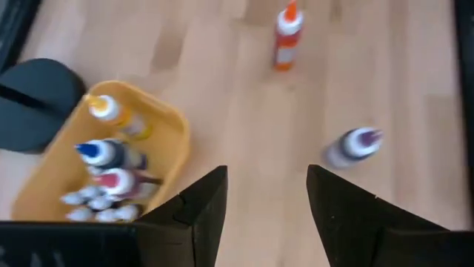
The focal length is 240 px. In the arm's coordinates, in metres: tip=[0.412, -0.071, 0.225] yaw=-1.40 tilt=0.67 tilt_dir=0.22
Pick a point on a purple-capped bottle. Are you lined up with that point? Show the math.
Purple-capped bottle: pixel (358, 144)
Going straight down, the gripper lands at: (254, 203)
Gap right in the image ≈ 0.104 m
Gap up in the image ≈ 0.052 m
Image right, in the arm's axes = (cos(yaw), sin(yaw)) = (cos(-1.40), sin(-1.40)) = (0.170, -0.985)
Image up, in the arm's axes = (-sin(yaw), cos(yaw)) = (0.985, 0.170)
Move = gap right × image right + gap up × image up = 0.104 × (0.170, -0.985) + 0.052 × (0.985, 0.170) = (0.069, -0.094) m
Goal = tip + move = (0.412, -0.071) + (0.069, -0.094) = (0.481, -0.165) m
Distance to move = √(0.069² + (-0.094)²) = 0.117 m
Lined up (within 0.02 m)? 0.117 ≥ 0.02, so no
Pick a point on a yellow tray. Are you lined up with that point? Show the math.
Yellow tray: pixel (60, 177)
Going straight down, the gripper lands at: (254, 203)
Gap right in the image ≈ -0.252 m
Gap up in the image ≈ 0.029 m
Image right, in the arm's axes = (cos(yaw), sin(yaw)) = (cos(-1.40), sin(-1.40)) = (0.170, -0.985)
Image up, in the arm's axes = (-sin(yaw), cos(yaw)) = (0.985, 0.170)
Move = gap right × image right + gap up × image up = -0.252 × (0.170, -0.985) + 0.029 × (0.985, 0.170) = (-0.014, 0.253) m
Goal = tip + move = (0.412, -0.071) + (-0.014, 0.253) = (0.398, 0.182) m
Distance to move = √((-0.014)² + 0.253²) = 0.253 m
Lined up (within 0.02 m)? 0.253 ≥ 0.02, so no
